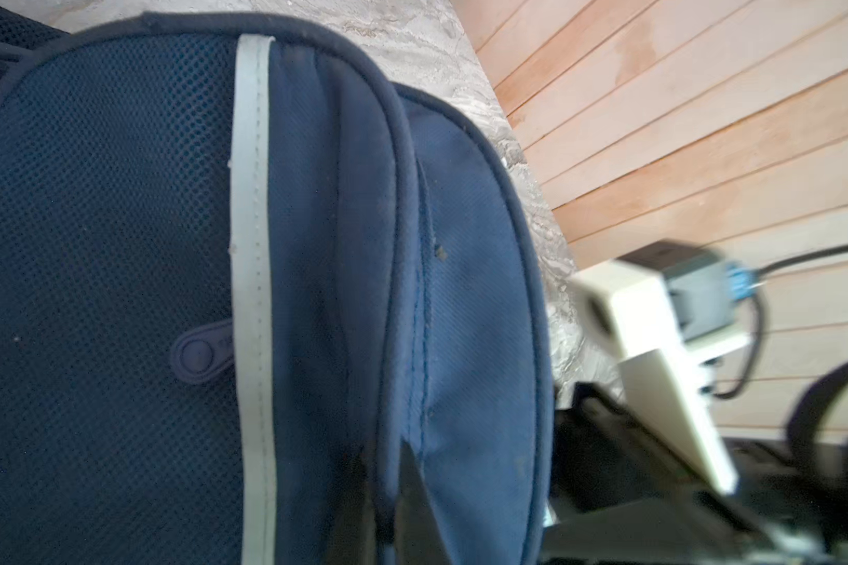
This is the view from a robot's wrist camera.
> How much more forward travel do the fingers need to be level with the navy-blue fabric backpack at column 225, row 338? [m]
0.023 meters.
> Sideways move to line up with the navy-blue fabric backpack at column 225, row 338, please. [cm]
Left by 4.6 centimeters.
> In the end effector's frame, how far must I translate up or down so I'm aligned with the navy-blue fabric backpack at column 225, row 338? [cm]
Up by 2.2 centimeters.
